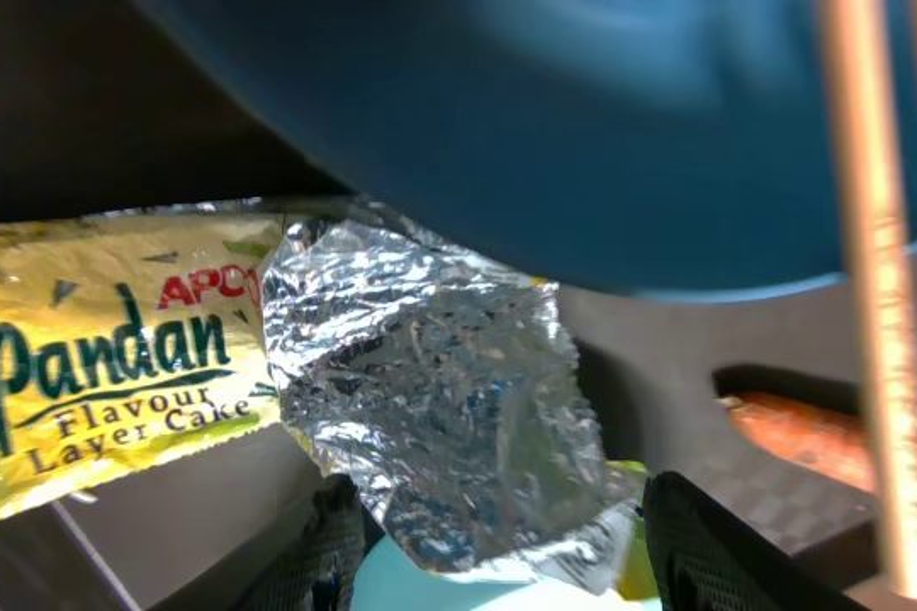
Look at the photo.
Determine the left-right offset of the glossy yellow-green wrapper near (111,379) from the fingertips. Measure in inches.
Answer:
2.9 left
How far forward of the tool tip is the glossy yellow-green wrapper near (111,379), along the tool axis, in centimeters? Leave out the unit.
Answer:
1.8
